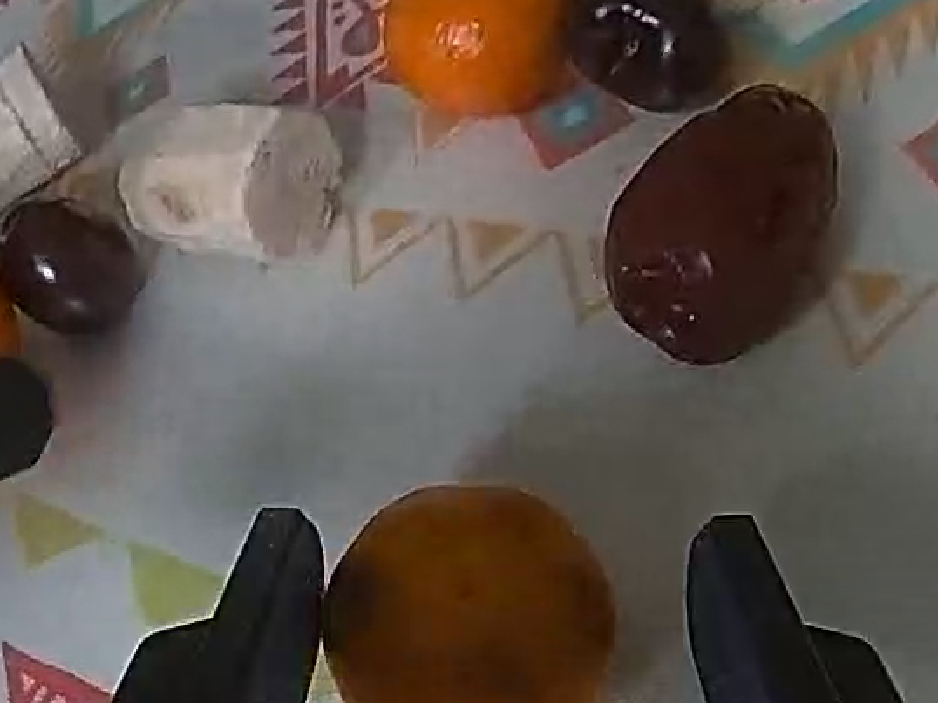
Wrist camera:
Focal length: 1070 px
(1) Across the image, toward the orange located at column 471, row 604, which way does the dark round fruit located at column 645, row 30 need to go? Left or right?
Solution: Left
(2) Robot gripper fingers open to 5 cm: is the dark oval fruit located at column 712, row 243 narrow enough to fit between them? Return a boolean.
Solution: True
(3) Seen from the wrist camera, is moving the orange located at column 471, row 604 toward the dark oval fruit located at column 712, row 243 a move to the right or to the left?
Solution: Right
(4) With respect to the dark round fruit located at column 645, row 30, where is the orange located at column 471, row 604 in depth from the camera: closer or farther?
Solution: Closer
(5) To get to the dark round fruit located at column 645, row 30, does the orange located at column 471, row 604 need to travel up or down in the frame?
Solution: Up
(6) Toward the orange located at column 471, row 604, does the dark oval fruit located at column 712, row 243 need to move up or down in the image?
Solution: Down
